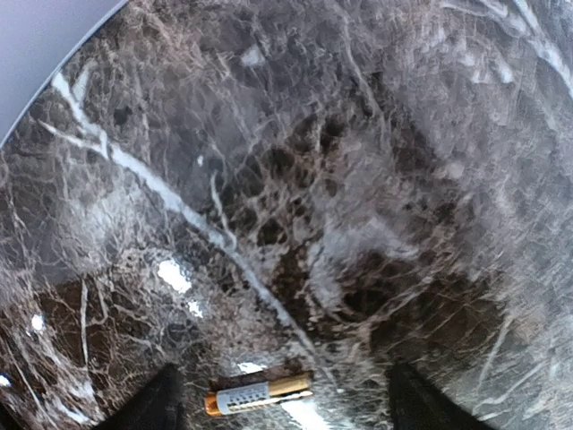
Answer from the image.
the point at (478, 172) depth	100 millimeters
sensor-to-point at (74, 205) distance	110 millimeters
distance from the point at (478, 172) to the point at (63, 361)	206 millimeters
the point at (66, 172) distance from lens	109 millimeters
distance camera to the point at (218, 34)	102 millimeters
